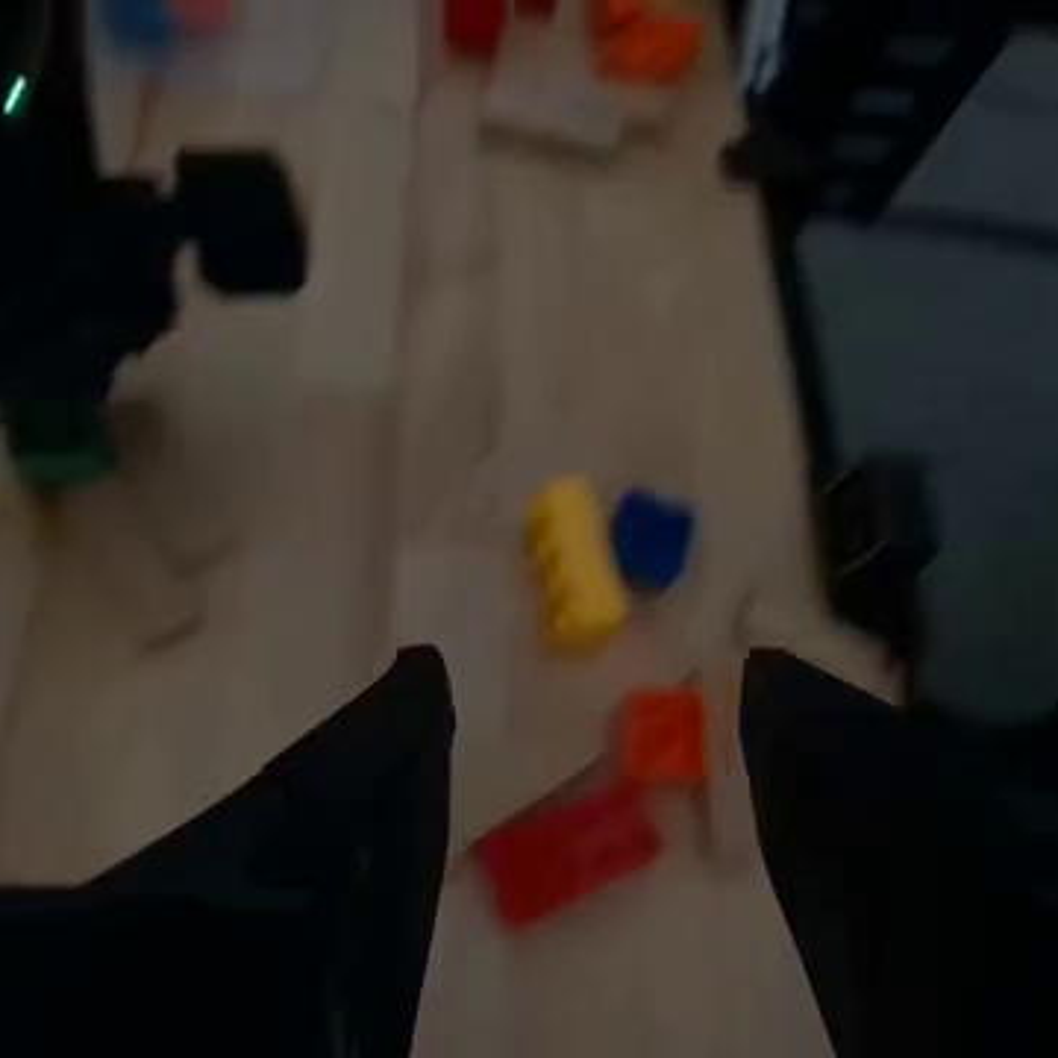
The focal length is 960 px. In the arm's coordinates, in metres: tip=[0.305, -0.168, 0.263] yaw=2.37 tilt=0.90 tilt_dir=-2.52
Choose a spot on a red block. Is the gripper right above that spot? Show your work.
Red block: pixel (577, 841)
Going straight down, the gripper lands at: (386, 965)
Error right in the image: about 0.064 m
Error up in the image: about 0.042 m
Image right, in the arm's axes = (cos(yaw), sin(yaw)) = (cos(2.37), sin(2.37)) = (-0.717, 0.697)
Image up, in the arm's axes = (-sin(yaw), cos(yaw)) = (-0.697, -0.717)
Move = error right * image right + error up * image up = 0.064 * (-0.717, 0.697) + 0.042 * (-0.697, -0.717) = (-0.075, 0.014) m
New position = tip + move = (0.305, -0.168) + (-0.075, 0.014) = (0.230, -0.154) m
Distance to move = sqrt((-0.075)^2 + 0.014^2) = 0.076 m
Lined up (within 0.02 m)? 0.076 >= 0.02, so no
